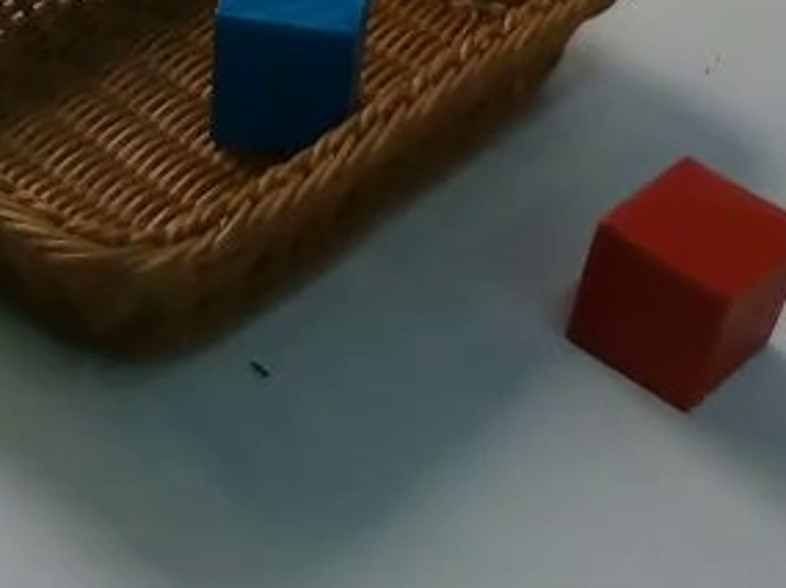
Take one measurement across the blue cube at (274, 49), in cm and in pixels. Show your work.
Actual size ≈ 4.9 cm
Edges: (217, 41), (359, 61)
Size in the image = √((359 - 217)² + (61 - 41)²) = 143 px
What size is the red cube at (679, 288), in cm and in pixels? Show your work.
Actual size ≈ 6.8 cm
Edges: (629, 379), (737, 186)
Size in the image = √((737 - 629)² + (379 - 186)²) = 221 px
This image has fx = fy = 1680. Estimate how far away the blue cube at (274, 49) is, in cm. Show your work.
Distance = focal length · actual size / size in the image = 1680 · 4.9 / 143 = 57.6 cm
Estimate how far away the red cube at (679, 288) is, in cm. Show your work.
Distance = focal length · actual size / size in the image = 1680 · 6.8 / 221 = 51.7 cm
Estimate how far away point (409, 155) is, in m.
0.580
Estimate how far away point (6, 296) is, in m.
0.563
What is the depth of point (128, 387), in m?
0.542
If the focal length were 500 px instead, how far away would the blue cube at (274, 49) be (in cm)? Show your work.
Distance = focal length · actual size / size in the image = 500 · 4.9 / 143 = 17.1 cm
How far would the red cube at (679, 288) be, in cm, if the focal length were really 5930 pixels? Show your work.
Distance = focal length · actual size / size in the image = 5930 · 6.8 / 221 = 182.5 cm
